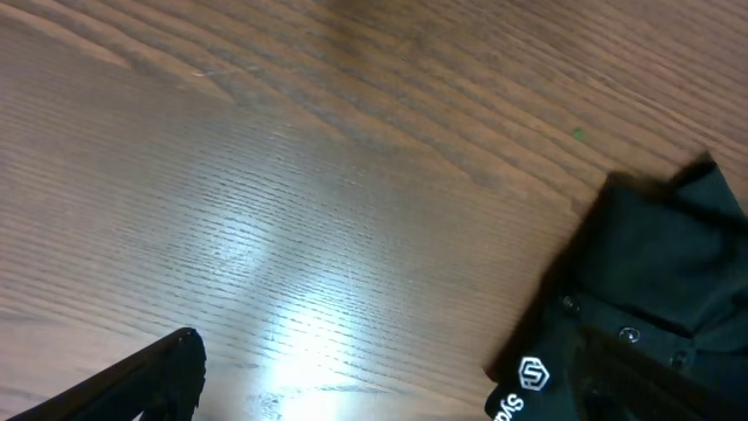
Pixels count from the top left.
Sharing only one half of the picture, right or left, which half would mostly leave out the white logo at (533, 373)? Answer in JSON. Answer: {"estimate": "left"}
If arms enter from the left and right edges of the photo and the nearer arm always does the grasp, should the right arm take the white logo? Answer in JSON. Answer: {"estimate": "yes"}
